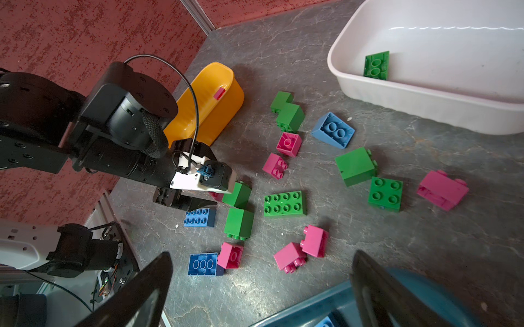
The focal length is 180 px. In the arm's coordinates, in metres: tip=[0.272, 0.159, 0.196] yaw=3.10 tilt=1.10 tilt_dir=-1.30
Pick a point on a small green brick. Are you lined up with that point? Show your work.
Small green brick: at (386, 188)
Spot straight below the gripper: (331, 271)
Gap right in the image ≈ 0.084 m
Gap up in the image ≈ 0.078 m
Image right, in the arm's axes = (cos(yaw), sin(yaw)) = (cos(3.10), sin(3.10)) = (-0.999, 0.042)
Image up, in the arm's axes = (-sin(yaw), cos(yaw)) = (-0.042, -0.999)
Move = gap right × image right + gap up × image up = 0.084 × (-0.999, 0.042) + 0.078 × (-0.042, -0.999) = (-0.087, -0.074) m
New position = tip + move = (0.272, 0.159) + (-0.087, -0.074) = (0.185, 0.085) m
Length of the move = √((-0.087)² + (-0.074)²) = 0.114 m
Lined up (within 0.02 m)? 0.114 ≥ 0.02, so no
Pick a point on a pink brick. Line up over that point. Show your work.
Pink brick: at (443, 191)
Spot straight below the gripper: (331, 271)
Gap right in the image ≈ 0.128 m
Gap up in the image ≈ 0.062 m
Image right, in the arm's axes = (cos(yaw), sin(yaw)) = (cos(3.10), sin(3.10)) = (-0.999, 0.042)
Image up, in the arm's axes = (-sin(yaw), cos(yaw)) = (-0.042, -0.999)
Move = gap right × image right + gap up × image up = 0.128 × (-0.999, 0.042) + 0.062 × (-0.042, -0.999) = (-0.130, -0.057) m
New position = tip + move = (0.272, 0.159) + (-0.130, -0.057) = (0.142, 0.102) m
Length of the move = √((-0.130)² + (-0.057)²) = 0.142 m
Already lined up (within 0.02 m)? 0.142 ≥ 0.02, so no
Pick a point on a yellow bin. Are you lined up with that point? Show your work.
Yellow bin: at (217, 111)
Spot straight below the gripper: (331, 271)
Gap right in the image ≈ -0.174 m
Gap up in the image ≈ 0.289 m
Image right, in the arm's axes = (cos(yaw), sin(yaw)) = (cos(3.10), sin(3.10)) = (-0.999, 0.042)
Image up, in the arm's axes = (-sin(yaw), cos(yaw)) = (-0.042, -0.999)
Move = gap right × image right + gap up × image up = -0.174 × (-0.999, 0.042) + 0.289 × (-0.042, -0.999) = (0.162, -0.296) m
New position = tip + move = (0.272, 0.159) + (0.162, -0.296) = (0.434, -0.137) m
Length of the move = √(0.162² + (-0.296)²) = 0.337 m
Lined up (within 0.02 m)? 0.337 ≥ 0.02, so no
